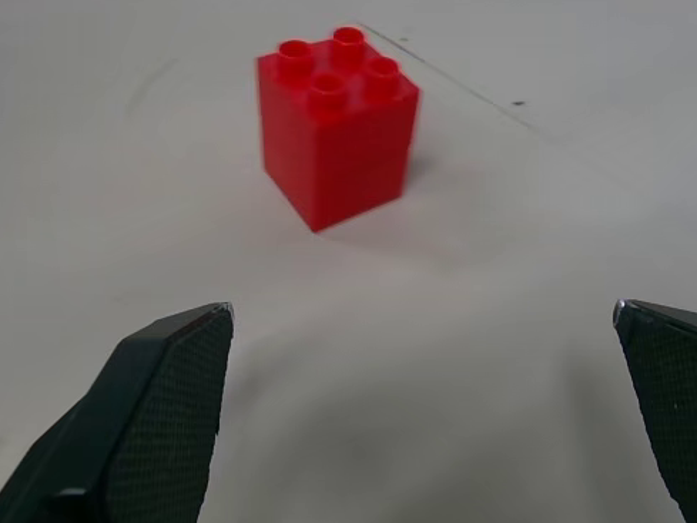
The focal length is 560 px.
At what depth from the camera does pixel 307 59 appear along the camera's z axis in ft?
0.44

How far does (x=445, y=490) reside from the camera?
0.349ft

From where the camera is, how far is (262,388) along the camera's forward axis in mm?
117

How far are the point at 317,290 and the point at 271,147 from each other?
0.138 feet

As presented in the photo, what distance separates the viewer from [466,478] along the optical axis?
108mm

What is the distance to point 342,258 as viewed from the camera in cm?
14.7

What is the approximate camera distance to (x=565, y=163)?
17.5 centimetres

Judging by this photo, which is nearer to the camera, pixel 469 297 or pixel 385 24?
pixel 469 297

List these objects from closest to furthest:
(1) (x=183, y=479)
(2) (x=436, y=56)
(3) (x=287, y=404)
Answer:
(1) (x=183, y=479)
(3) (x=287, y=404)
(2) (x=436, y=56)

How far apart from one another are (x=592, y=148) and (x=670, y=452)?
123 millimetres

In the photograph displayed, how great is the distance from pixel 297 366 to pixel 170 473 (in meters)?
0.05

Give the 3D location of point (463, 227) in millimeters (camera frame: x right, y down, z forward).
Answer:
(32, -9, 156)

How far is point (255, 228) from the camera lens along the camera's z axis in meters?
0.15

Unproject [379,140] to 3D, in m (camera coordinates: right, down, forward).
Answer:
(0.008, -0.030, 0.139)

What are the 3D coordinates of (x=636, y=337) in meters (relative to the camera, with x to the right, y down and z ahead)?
(0.049, 0.013, 0.093)

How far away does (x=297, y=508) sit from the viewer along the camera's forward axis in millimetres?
99

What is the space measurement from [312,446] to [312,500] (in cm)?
1.0

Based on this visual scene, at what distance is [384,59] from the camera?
0.14m

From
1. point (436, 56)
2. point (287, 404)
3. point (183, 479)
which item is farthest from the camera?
point (436, 56)

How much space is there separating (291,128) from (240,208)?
0.099 feet

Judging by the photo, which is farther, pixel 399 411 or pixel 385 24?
pixel 385 24
